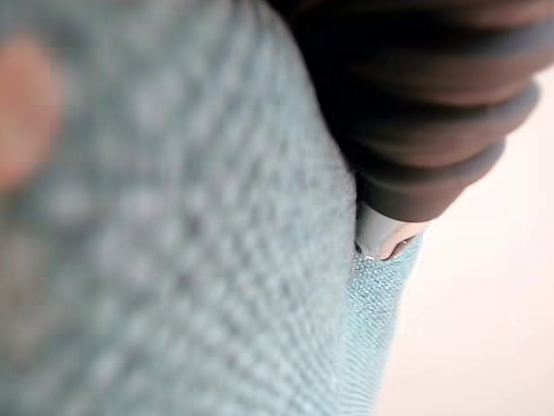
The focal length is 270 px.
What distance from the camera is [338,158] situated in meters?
0.071

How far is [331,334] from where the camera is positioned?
7.9cm

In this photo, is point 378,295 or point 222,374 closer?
point 222,374

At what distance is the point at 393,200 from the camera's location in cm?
7.7

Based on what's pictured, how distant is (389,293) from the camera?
122mm

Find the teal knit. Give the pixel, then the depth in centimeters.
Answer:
[172, 259], 4.0 centimeters

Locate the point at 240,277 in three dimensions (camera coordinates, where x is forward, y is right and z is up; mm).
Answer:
(48, -6, -12)

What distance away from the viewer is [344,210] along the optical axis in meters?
0.076

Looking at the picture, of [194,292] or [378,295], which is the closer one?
[194,292]

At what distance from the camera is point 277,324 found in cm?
5.9

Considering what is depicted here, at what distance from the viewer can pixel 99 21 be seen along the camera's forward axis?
3.3cm

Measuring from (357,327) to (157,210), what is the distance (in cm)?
10.0

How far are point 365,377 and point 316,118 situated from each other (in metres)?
0.120

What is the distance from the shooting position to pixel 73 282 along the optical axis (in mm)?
33

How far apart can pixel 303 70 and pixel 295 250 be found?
0.038 m

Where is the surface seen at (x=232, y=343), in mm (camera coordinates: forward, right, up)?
(48, -8, -24)

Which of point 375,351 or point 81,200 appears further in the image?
point 375,351
